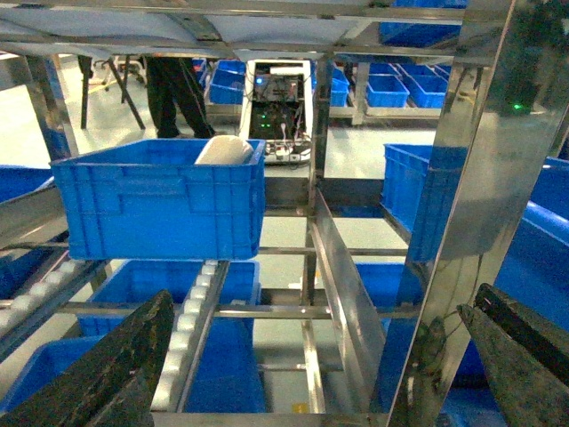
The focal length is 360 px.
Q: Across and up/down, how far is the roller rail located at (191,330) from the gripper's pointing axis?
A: left 13.5 cm, down 27.7 cm
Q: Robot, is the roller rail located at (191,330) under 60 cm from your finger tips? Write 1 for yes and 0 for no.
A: 1
